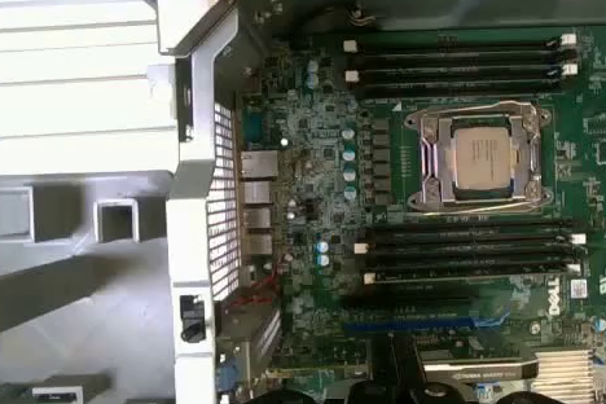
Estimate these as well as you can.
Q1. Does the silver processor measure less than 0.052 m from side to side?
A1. yes

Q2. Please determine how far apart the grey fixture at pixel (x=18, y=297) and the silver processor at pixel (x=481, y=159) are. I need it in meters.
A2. 0.296 m

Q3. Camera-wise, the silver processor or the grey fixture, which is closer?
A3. the grey fixture

